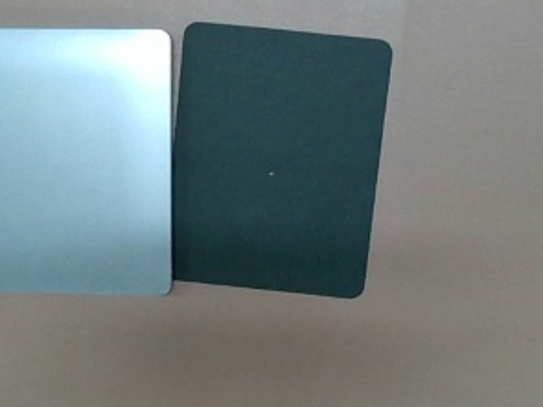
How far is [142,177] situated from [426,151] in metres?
0.223

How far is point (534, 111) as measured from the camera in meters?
0.558

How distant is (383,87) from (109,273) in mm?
263

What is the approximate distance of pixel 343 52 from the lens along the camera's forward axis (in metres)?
0.549

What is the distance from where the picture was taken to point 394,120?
1.834 feet

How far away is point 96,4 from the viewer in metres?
0.542

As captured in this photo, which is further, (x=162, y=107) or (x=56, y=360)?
(x=56, y=360)

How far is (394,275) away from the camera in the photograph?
58.0cm

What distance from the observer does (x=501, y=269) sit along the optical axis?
22.83 inches

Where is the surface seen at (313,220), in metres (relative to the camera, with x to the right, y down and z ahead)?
(0.033, 0.013, 0.572)

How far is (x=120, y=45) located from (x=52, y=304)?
219mm

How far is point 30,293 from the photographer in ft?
1.904

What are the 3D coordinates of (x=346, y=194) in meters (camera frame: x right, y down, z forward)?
(0.059, -0.008, 0.569)

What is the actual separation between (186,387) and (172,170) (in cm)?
18.2

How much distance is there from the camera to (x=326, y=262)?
578 mm

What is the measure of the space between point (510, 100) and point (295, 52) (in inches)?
6.73

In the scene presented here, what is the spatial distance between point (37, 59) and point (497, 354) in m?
0.436

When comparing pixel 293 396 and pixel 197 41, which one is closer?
pixel 197 41

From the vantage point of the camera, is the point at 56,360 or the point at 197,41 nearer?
the point at 197,41

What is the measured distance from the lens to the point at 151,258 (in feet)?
1.869

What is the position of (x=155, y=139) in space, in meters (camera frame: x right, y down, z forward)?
(-0.091, -0.051, 0.553)
